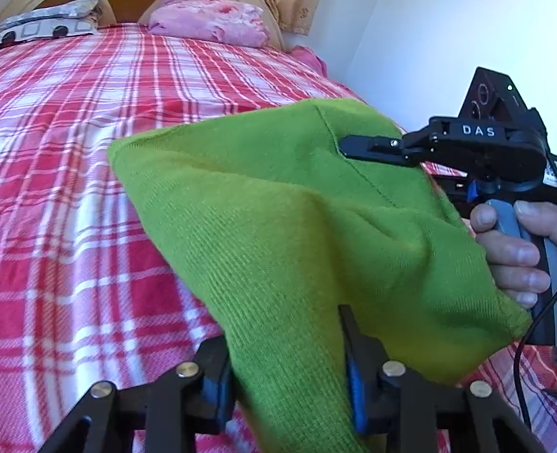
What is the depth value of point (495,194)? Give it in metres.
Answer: Roughly 0.166 metres from the viewpoint.
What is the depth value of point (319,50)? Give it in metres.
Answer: Roughly 1.772 metres from the viewpoint.
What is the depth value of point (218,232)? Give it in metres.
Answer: Roughly 0.114 metres from the viewpoint.
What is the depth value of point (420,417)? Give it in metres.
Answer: Roughly 0.054 metres from the viewpoint.
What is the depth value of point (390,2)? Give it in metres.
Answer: Roughly 1.500 metres from the viewpoint.
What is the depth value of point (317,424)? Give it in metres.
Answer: Roughly 0.071 metres from the viewpoint.
